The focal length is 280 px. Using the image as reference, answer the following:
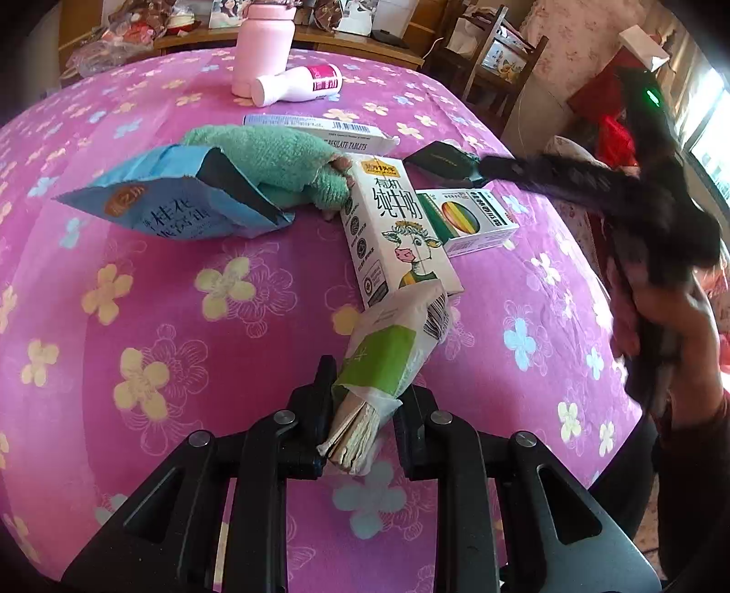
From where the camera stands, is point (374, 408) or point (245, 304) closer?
point (374, 408)

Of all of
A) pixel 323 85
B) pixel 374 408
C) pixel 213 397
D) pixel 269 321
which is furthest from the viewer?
pixel 323 85

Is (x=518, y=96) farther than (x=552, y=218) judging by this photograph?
Yes

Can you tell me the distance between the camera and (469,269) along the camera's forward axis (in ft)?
0.69

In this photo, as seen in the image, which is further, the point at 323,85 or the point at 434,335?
the point at 323,85

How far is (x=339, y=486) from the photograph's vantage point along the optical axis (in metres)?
0.11

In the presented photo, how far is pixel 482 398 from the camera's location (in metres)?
0.16

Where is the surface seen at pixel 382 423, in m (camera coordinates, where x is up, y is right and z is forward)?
(-0.038, 0.006, 0.080)

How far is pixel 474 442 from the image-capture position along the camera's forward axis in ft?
0.21

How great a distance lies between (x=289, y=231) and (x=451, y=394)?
0.14 m

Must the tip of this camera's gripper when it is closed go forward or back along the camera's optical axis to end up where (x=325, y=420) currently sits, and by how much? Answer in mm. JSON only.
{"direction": "back", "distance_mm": 52}

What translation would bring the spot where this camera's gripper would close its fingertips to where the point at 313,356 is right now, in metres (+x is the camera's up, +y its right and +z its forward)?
(0.005, -0.025, 0.012)

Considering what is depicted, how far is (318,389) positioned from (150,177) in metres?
0.09

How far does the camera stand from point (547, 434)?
0.517ft

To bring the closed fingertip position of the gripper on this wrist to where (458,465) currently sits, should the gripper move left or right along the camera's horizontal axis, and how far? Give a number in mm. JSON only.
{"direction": "right", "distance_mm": 23}

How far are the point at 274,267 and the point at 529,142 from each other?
1809mm

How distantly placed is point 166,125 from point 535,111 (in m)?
1.81

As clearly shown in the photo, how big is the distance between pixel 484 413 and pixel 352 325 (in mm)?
100

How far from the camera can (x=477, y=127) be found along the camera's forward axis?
0.43 meters

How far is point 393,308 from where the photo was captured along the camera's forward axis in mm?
97

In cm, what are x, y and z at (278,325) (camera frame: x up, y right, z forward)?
(-1.5, -4.4, 14.5)

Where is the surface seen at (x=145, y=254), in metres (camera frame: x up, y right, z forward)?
(0.027, -0.136, 0.138)

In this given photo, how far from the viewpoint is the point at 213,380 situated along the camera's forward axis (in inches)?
4.74

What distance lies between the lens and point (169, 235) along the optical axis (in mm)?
119

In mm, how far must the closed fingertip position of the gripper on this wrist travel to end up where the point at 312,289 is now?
58

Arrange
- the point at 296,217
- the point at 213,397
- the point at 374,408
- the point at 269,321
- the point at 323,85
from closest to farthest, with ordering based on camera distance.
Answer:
the point at 374,408 < the point at 213,397 < the point at 269,321 < the point at 296,217 < the point at 323,85

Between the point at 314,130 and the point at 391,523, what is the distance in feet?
0.82
